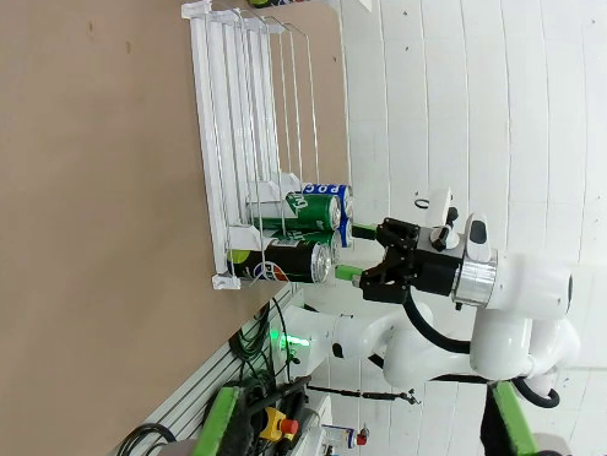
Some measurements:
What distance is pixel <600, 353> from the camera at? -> roughly 6.0 feet
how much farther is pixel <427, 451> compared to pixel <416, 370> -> roughly 4.3 feet
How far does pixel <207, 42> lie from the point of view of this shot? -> roughly 1.8 feet
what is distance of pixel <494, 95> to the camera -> roughly 5.9 feet
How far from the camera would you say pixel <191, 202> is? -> roughly 1.8 feet
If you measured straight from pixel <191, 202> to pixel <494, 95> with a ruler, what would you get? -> roughly 5.6 feet
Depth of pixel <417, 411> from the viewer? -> roughly 7.4 feet
